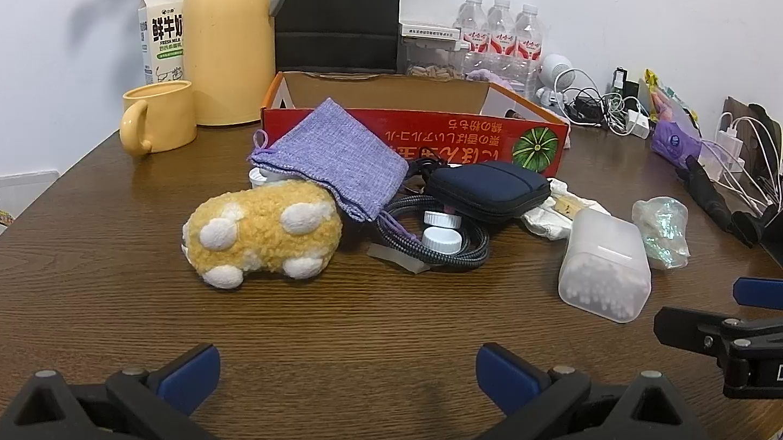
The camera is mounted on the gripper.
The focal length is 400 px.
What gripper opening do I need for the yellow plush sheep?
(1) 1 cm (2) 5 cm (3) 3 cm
2
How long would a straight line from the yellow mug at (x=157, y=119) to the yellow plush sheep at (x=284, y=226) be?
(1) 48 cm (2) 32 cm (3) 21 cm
2
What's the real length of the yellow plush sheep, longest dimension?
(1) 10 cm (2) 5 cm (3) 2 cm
1
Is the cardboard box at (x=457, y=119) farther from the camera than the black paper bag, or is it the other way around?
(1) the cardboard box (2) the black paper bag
2
